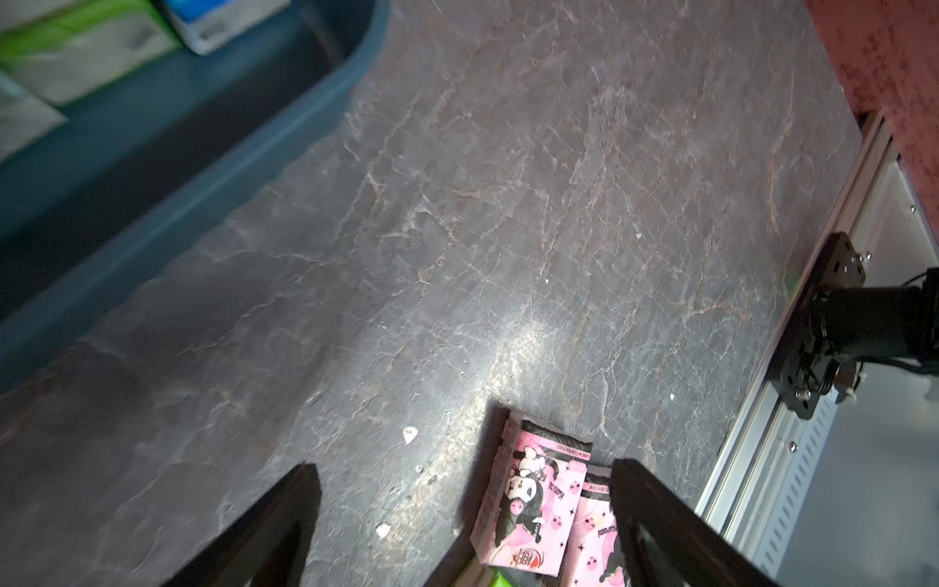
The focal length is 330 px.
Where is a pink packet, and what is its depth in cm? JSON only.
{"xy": [539, 467], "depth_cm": 18.5}
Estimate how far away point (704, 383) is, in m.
0.286
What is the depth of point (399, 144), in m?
0.191
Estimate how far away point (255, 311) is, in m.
0.161
